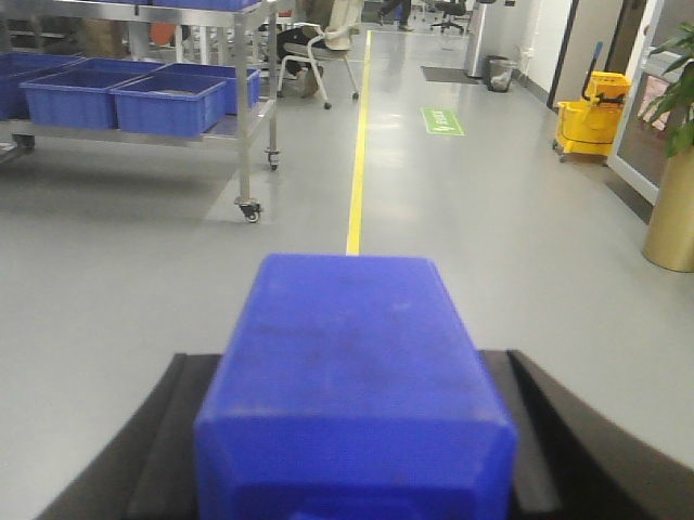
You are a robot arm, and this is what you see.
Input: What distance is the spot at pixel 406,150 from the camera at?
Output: Somewhere near 345.9 centimetres.
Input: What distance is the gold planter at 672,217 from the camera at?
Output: Somewhere near 214.1 centimetres.
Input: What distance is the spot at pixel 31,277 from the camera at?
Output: Somewhere near 193.1 centimetres.
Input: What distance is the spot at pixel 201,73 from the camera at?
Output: Somewhere near 257.5 centimetres.
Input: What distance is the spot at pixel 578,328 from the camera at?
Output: Somewhere near 183.0 centimetres.
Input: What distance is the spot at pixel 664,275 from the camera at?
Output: Somewhere near 216.8 centimetres.
